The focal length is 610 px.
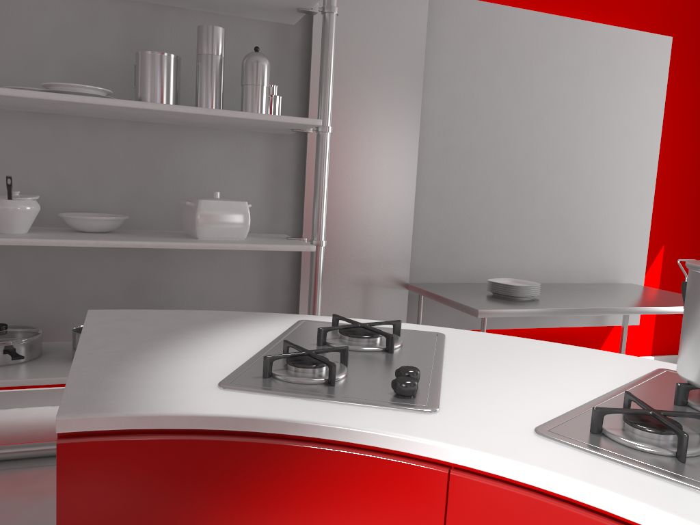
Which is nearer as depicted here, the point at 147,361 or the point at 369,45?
the point at 147,361

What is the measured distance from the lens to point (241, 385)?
82 cm

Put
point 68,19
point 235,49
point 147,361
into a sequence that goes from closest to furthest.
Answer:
point 147,361 < point 68,19 < point 235,49

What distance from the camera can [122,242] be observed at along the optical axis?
88.1 inches

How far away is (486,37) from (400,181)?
3.07ft

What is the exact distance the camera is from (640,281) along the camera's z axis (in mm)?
3874

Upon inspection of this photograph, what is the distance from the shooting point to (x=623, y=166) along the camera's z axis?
146 inches

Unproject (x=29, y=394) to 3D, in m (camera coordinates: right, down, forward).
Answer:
(-1.58, 0.65, 2.99)

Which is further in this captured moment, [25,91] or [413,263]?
[413,263]

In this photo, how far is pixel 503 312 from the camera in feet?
8.65

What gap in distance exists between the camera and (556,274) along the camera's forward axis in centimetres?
364

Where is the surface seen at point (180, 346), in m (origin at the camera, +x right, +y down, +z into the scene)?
(-0.28, 0.14, 1.02)

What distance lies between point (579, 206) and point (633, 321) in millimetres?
883

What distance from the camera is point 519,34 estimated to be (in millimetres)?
3343

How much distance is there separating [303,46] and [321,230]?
3.06ft

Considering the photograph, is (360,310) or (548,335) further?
(548,335)

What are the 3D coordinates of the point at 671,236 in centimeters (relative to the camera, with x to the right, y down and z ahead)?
(229, -19, 431)

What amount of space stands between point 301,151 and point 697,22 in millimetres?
3052

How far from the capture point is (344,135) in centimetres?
300

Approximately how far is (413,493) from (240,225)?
1.96 metres

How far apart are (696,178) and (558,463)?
4.38 m

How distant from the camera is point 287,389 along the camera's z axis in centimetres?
82

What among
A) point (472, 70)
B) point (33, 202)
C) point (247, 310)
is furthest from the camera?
point (472, 70)
